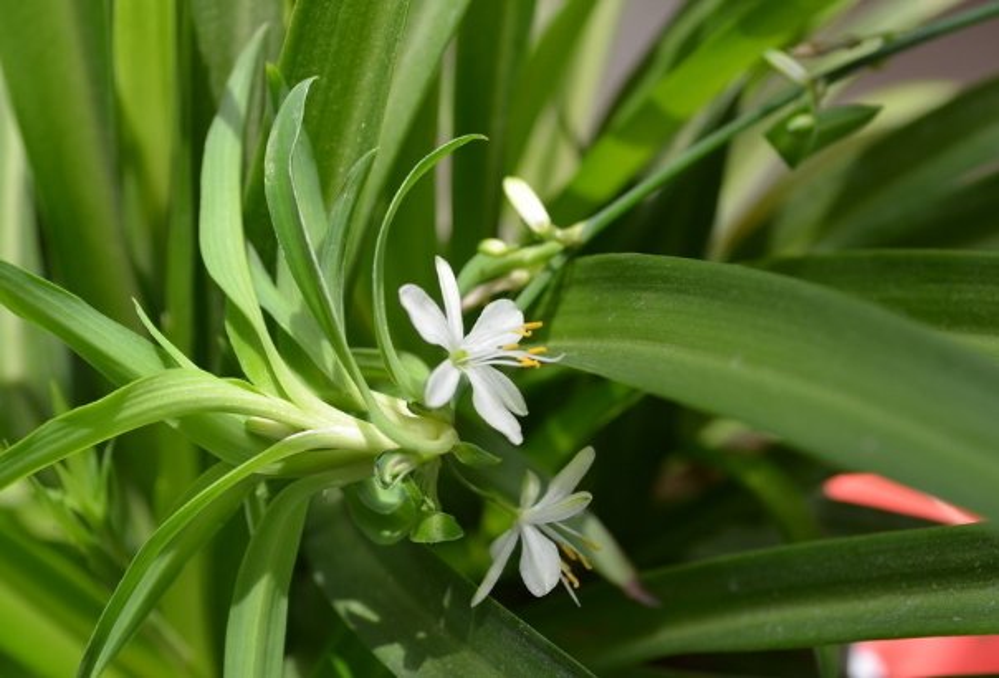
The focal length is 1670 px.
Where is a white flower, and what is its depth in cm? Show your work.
Position in the image: (475, 351)
Edges: (435, 258), (523, 439)
Span in pixels = √((523 - 435)² + (439 - 258)²) = 201 px
Physical span ≈ 2.3 cm
Distance = focal length × physical span / span in pixels = 1670 × 2.3 / 201 = 19.1 cm
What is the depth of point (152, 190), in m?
0.272
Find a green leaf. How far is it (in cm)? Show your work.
Position in the image: (301, 215)
Edges: (291, 90), (358, 384)
Span in pixels = √((358 - 291)² + (384 - 90)²) = 302 px
Physical span ≈ 3.5 cm
Distance = focal length × physical span / span in pixels = 1670 × 3.5 / 302 = 19.4 cm
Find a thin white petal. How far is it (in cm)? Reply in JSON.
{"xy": [450, 296], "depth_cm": 19.5}
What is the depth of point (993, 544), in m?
0.207
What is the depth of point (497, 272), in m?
0.223
